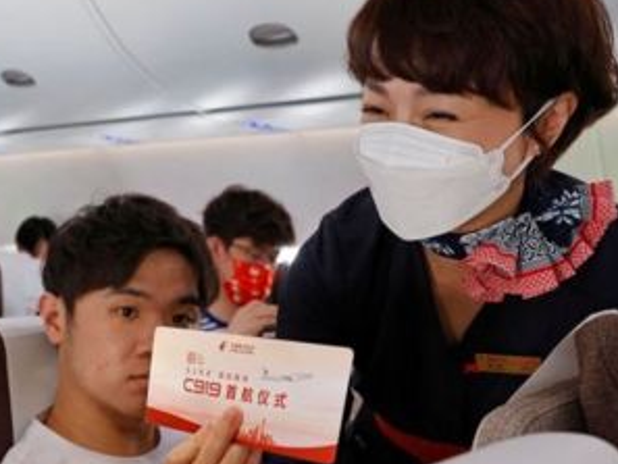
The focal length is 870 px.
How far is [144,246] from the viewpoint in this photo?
197 cm

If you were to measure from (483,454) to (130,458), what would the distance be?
4.62ft

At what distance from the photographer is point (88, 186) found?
357 inches

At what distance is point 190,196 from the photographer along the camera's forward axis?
26.5 feet

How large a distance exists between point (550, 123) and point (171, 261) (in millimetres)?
901

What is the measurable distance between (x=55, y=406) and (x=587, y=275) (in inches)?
47.2

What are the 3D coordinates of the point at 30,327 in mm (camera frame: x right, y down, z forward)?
(-723, 248, 2183)

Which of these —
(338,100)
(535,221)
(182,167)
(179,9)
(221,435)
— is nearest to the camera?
(221,435)

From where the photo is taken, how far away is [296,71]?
4890mm

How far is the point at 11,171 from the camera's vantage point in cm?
964

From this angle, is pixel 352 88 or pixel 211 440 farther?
pixel 352 88

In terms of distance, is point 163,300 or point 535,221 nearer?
point 535,221

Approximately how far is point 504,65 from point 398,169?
0.22m

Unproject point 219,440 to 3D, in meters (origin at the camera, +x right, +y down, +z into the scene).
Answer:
(-0.12, 0.28, 1.17)

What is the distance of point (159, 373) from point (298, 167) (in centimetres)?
610

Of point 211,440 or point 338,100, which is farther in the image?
point 338,100

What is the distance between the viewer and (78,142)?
7.40 metres

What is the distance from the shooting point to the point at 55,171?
9232 mm

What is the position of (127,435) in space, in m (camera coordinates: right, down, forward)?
(-0.41, 0.46, 1.93)

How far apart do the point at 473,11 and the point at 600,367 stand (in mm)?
570

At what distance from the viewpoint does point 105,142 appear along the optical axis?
24.3 ft

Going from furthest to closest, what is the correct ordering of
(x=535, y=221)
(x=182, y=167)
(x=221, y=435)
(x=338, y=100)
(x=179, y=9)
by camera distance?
(x=182, y=167) > (x=338, y=100) > (x=179, y=9) > (x=535, y=221) > (x=221, y=435)

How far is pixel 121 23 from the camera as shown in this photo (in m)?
4.74
